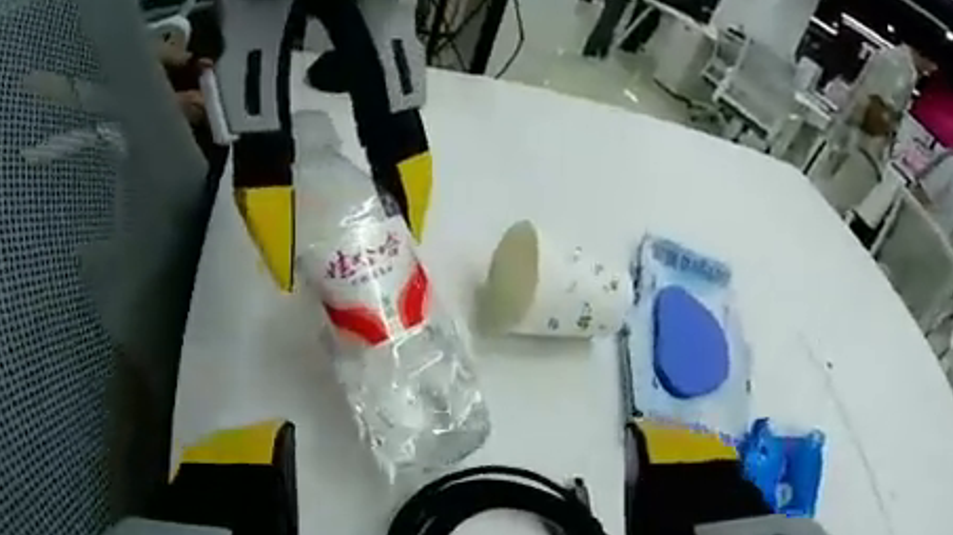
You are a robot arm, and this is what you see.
(1) is the bottle thinner than 20 mm across
Solution: No.
(2) Please work out how wide the paper cup is.
Solution: 58 mm.
(3) How far is the paper cup seen at (545, 287) away from the bottle seen at (399, 354)?
Solution: 120 mm.
(4) how big is the paper cup lengthwise
Solution: 100 mm.
